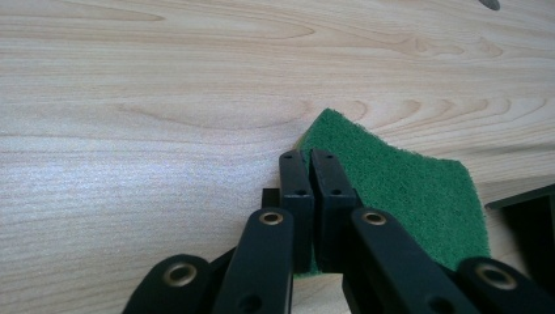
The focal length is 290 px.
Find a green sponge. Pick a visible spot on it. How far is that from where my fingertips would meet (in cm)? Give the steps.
Where the fingertips would meet: pixel (302, 176), depth ≈ 11.4 cm
Green sponge: pixel (415, 186), depth ≈ 11.6 cm
Ahead = object depth - fingertip depth = 11.6 - 11.4 = 0.2 cm
Right of the fingertips ≈ 4.7 cm
Down from the fingertips ≈ 0.4 cm
Total distance = √(ahead² + right² + down²) = √(0.2² + 4.7² + 0.4²) = 4.7 cm
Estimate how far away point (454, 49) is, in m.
0.260
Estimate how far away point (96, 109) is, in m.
0.123
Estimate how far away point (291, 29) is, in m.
0.190
